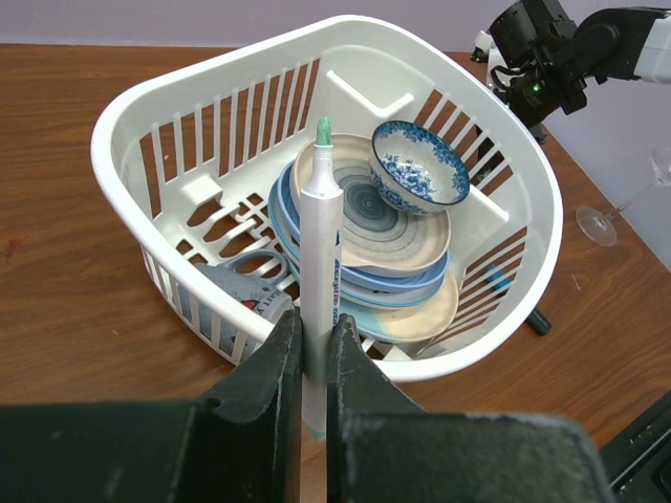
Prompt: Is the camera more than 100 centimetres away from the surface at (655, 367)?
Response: No

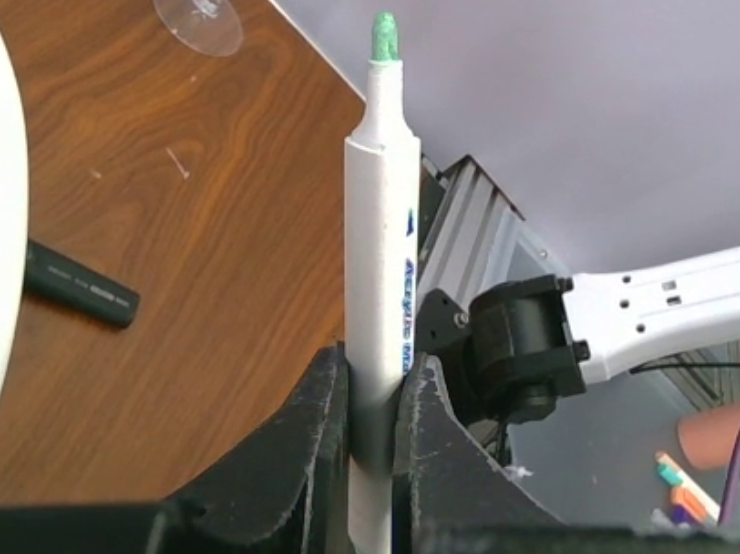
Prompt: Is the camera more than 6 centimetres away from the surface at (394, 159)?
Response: Yes

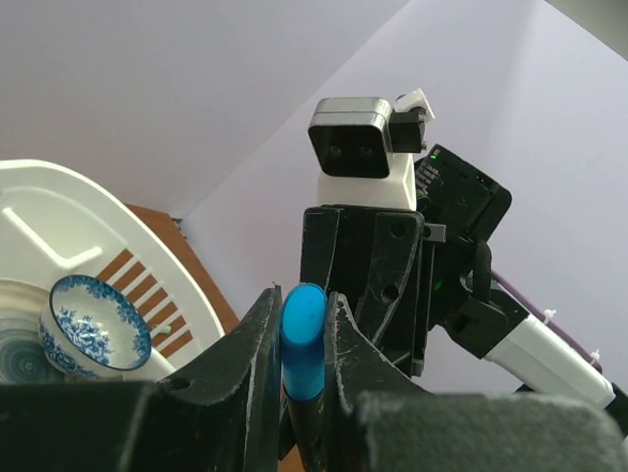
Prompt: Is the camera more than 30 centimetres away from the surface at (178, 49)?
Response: Yes

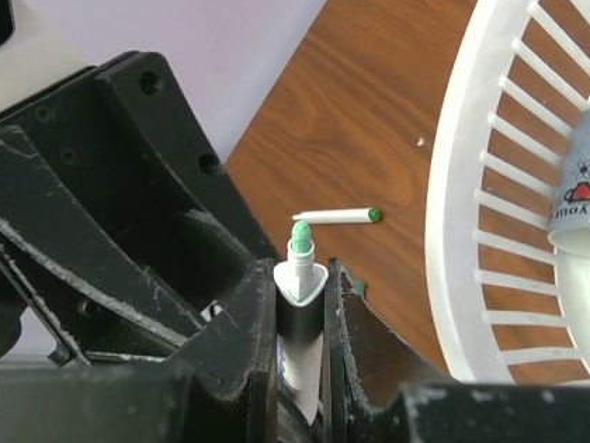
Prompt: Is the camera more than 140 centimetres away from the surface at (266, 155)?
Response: No

